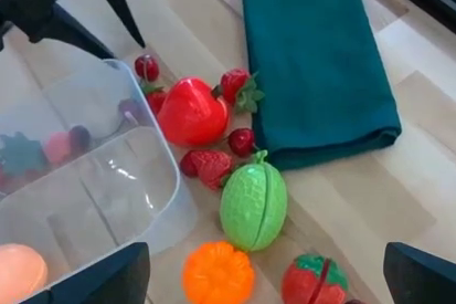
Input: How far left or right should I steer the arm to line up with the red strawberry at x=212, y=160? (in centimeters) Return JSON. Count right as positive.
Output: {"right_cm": -3.7}
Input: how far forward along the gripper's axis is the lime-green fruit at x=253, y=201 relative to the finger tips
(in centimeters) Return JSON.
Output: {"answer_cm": 14.4}
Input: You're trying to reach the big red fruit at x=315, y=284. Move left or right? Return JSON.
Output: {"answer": "right"}
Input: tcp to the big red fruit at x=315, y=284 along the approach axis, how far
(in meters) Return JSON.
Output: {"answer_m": 0.105}
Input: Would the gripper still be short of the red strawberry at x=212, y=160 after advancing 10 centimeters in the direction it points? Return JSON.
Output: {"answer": true}
